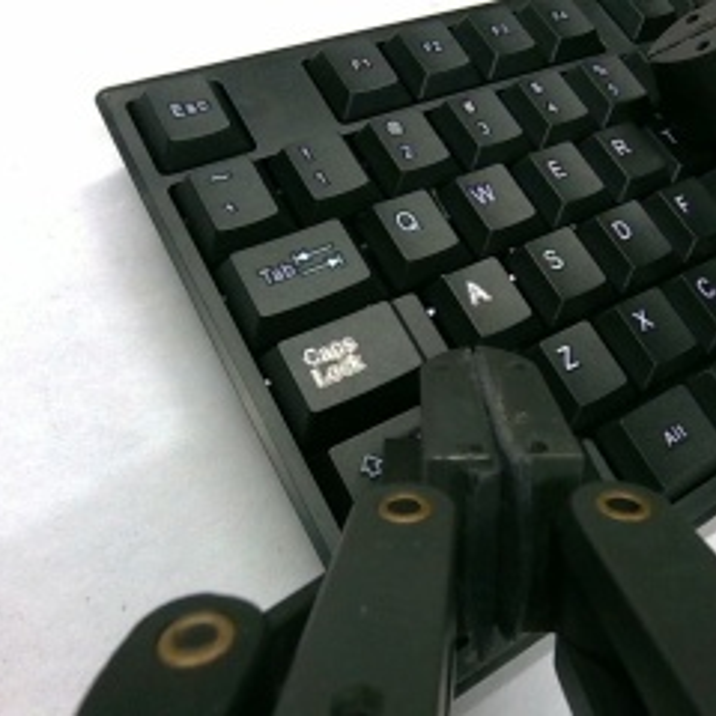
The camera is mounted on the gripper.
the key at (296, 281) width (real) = 0.016 meters
